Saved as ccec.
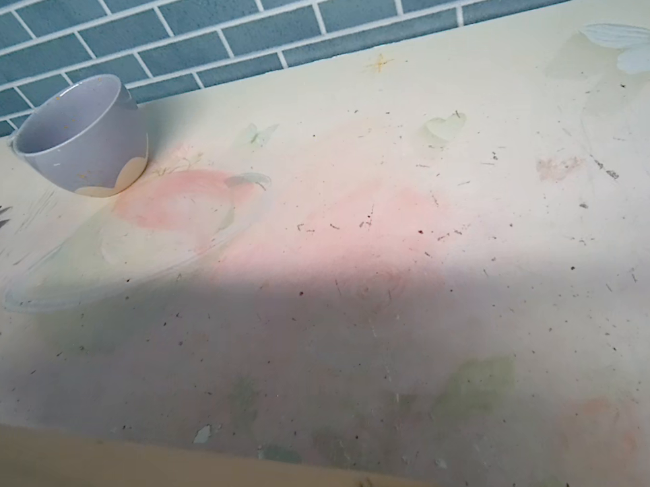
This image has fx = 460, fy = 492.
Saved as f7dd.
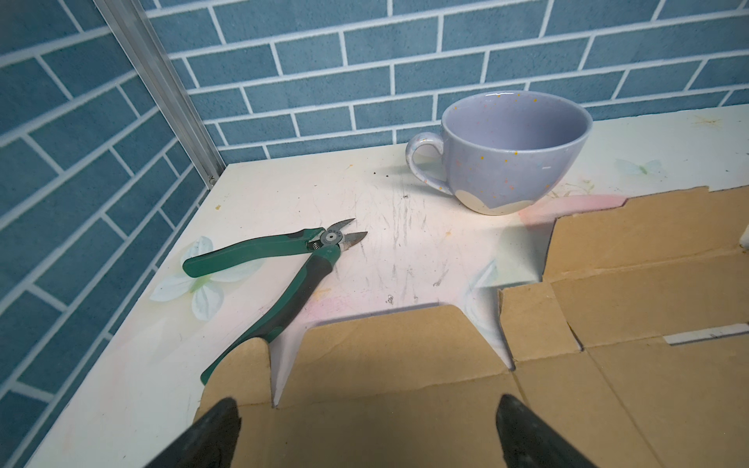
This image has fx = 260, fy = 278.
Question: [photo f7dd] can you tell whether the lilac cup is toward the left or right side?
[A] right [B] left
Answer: A

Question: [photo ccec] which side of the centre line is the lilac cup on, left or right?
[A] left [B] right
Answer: A

